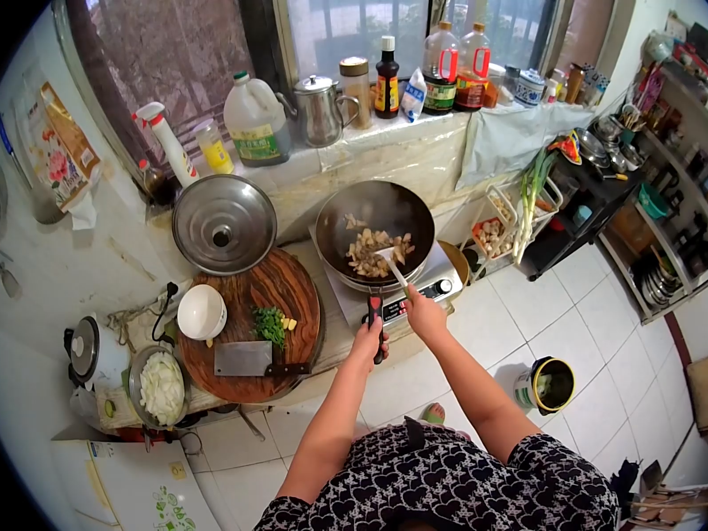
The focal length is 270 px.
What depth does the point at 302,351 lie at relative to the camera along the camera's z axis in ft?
2.15

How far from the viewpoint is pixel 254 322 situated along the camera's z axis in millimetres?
693

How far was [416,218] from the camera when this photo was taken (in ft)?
2.47

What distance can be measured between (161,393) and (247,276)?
47.5 cm

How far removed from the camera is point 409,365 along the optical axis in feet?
4.21

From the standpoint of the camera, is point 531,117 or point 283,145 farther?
point 531,117

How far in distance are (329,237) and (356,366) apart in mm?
365

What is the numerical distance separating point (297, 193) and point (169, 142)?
0.39 m

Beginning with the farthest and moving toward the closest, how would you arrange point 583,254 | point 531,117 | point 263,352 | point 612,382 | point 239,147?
point 583,254 → point 612,382 → point 531,117 → point 263,352 → point 239,147

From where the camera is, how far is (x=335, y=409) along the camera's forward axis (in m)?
0.42

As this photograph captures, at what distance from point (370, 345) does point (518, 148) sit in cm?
96.2

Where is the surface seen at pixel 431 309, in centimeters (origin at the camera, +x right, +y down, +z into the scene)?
(15.4, 8.8, 52.2)

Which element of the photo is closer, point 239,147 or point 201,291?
point 239,147

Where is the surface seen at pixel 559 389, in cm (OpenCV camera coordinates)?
(102.9, 64.7, 98.6)

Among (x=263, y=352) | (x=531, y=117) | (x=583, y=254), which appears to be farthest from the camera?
(x=583, y=254)

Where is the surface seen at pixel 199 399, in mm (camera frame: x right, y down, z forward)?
(-484, 407, 666)

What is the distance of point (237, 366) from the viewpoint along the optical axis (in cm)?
63.9

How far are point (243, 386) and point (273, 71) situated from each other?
79.4 centimetres

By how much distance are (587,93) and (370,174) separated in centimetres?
112.1

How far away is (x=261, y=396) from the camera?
61.8 cm

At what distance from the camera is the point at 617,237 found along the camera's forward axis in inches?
50.00

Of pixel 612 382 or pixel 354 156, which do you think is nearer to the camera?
pixel 354 156

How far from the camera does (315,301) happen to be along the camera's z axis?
28.38 inches
